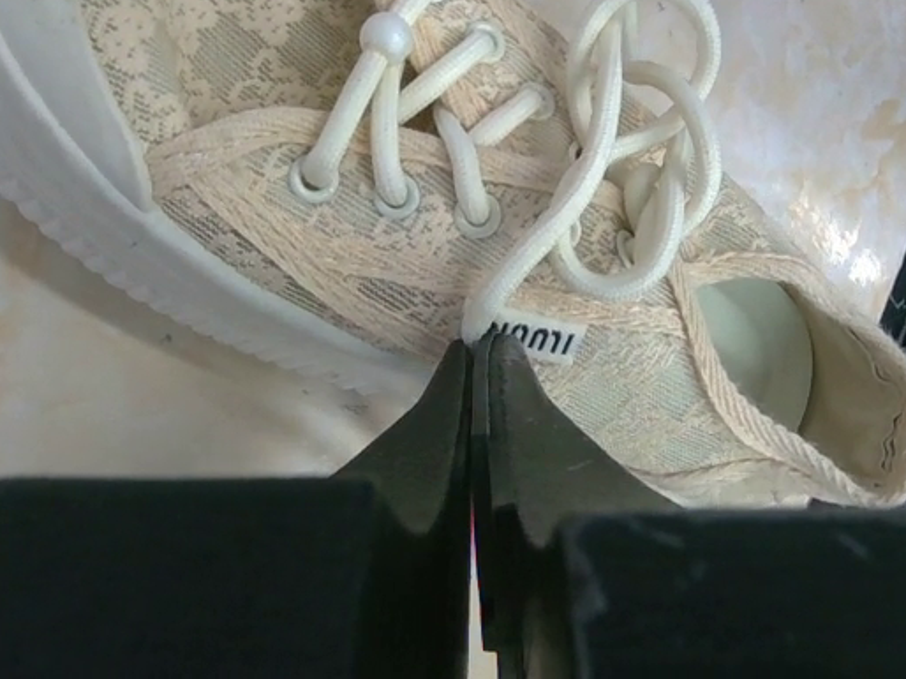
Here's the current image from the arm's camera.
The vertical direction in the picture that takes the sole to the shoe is up.
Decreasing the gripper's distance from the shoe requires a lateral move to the left.
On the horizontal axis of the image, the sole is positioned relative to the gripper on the left.
